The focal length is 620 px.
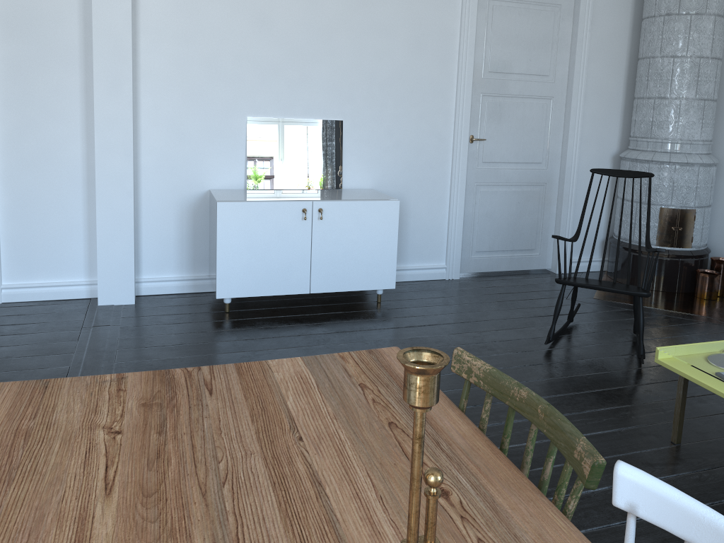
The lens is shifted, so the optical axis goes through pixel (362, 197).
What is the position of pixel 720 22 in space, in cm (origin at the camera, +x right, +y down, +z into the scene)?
(272, -132, 471)

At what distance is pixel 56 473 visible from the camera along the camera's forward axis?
1.04 meters

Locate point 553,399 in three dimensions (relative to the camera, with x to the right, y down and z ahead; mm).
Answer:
(911, 965, 2967)

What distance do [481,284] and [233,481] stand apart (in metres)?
4.02

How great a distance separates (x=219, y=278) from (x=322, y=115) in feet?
4.58

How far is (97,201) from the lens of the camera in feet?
12.9

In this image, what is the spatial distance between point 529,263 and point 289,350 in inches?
104

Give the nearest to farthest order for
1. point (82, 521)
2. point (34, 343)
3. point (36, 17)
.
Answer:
point (82, 521) → point (34, 343) → point (36, 17)

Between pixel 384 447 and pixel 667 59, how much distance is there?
4551 millimetres

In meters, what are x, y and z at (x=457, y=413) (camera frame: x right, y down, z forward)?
(0.20, 0.45, 1.30)

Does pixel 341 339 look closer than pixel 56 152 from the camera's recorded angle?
Yes

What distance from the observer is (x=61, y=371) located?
3051 millimetres

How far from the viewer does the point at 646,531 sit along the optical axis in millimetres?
2050

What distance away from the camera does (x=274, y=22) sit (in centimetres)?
430

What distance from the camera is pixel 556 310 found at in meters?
3.64

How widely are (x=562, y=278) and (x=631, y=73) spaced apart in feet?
8.16

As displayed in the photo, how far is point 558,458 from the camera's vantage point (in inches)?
96.8

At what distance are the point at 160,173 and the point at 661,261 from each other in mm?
3822

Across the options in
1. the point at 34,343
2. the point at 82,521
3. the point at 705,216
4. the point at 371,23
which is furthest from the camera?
the point at 705,216

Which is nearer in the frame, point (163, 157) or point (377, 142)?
point (163, 157)

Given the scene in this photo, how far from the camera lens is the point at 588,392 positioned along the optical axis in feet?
10.1

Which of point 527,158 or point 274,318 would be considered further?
point 527,158

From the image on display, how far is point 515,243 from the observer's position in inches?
206
